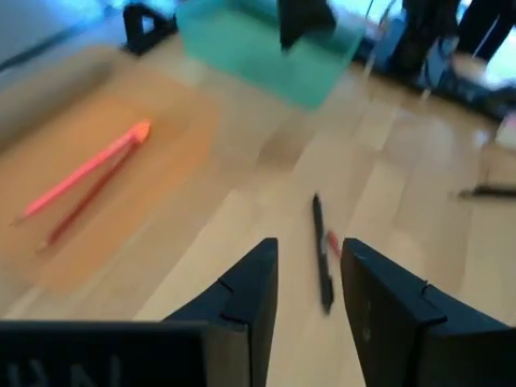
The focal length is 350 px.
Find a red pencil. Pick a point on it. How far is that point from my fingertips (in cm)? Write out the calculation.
Where the fingertips would meet: at (311, 258), depth ≈ 11.0 cm
Red pencil: at (57, 231), depth ≈ 34.4 cm
Ahead = object depth - fingertip depth = 34.4 - 11.0 = 23.4 cm
Right of the fingertips ≈ -23.1 cm
Down from the fingertips ≈ 1.5 cm
Total distance = √(ahead² + right² + down²) = √(23.4² + (-23.1)² + 1.5²) = 32.9 cm
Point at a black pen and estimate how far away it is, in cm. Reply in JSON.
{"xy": [325, 278], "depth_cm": 36.2}
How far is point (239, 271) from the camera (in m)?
0.081
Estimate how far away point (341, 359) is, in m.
0.322
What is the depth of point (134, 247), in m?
0.352
